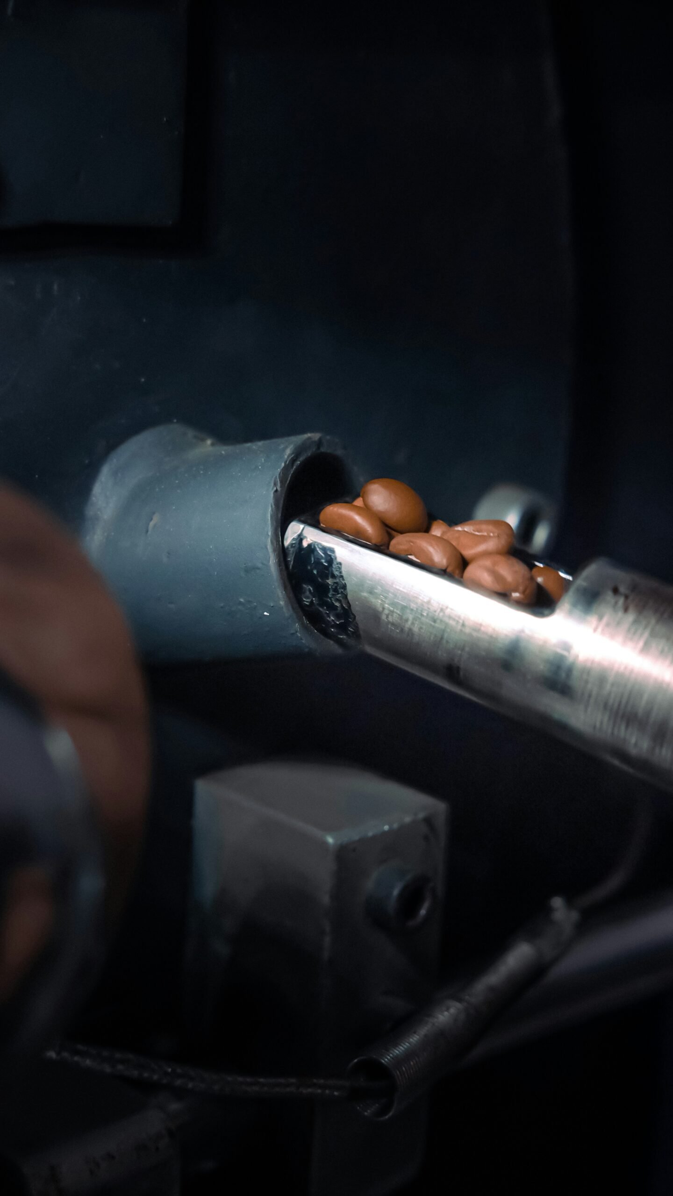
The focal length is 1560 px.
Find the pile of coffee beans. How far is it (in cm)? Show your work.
Location: (442, 542)
Edges: (332, 504), (562, 592)
Span in the image = √((562 − 332)² + (592 − 504)²) = 246 px
Real span ≈ 4.1 cm
Depth = focal length × real span / span in the image = 1560 × 4.1 / 246 = 26.0 cm
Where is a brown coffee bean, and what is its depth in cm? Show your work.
Location: (502, 577)
Edges: (467, 566), (537, 588)
Span in the image = √((537 − 467)² + (588 − 566)²) = 73 px
Real span ≈ 1.1 cm
Depth = focal length × real span / span in the image = 1560 × 1.1 / 73 = 23.5 cm
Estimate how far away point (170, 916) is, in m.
0.33
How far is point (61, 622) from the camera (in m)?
0.19
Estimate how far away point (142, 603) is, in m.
0.29
